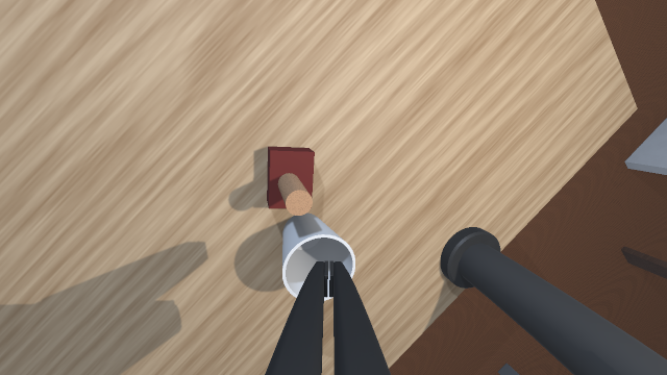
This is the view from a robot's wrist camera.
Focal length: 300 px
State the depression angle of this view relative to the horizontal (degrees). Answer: 68
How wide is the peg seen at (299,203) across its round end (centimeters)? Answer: 2.3
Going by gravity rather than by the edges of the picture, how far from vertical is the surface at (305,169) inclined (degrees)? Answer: 90
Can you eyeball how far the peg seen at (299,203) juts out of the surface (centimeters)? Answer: 6.4
